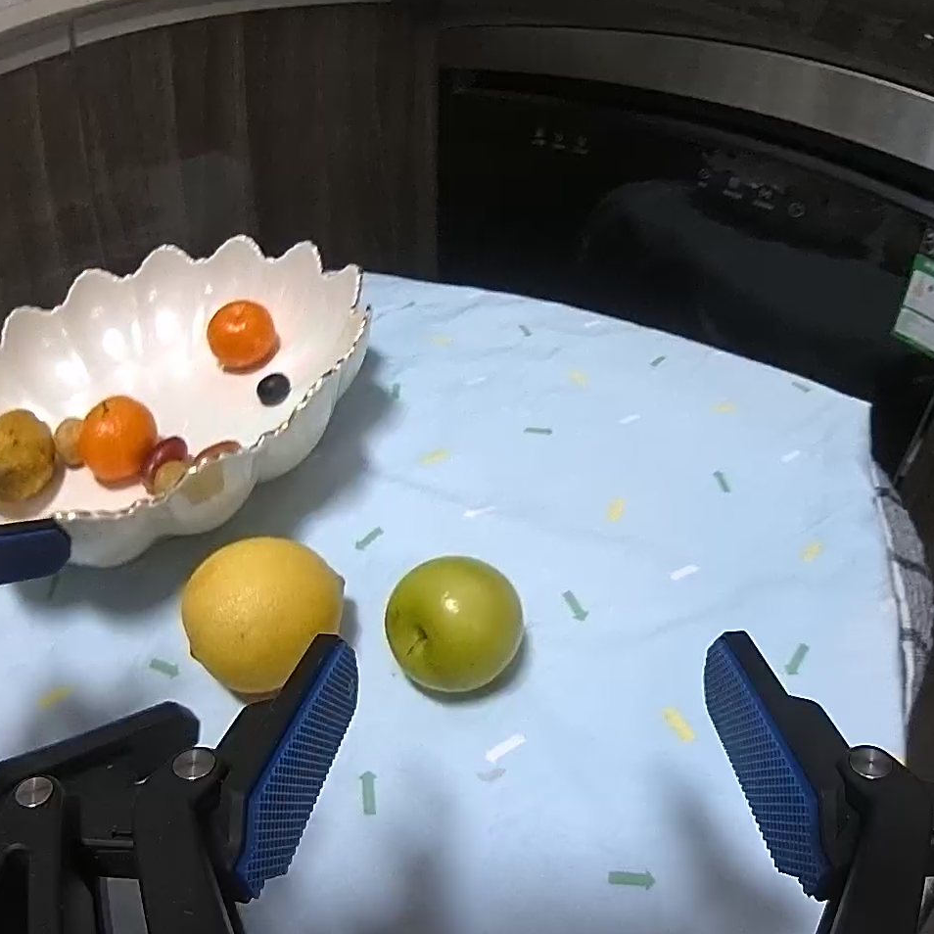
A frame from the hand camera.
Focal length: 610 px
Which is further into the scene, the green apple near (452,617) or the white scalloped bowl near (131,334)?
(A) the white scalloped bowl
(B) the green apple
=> A
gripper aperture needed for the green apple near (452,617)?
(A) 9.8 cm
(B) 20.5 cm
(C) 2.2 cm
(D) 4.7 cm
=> D
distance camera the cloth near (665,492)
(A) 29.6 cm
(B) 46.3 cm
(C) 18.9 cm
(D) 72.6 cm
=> A
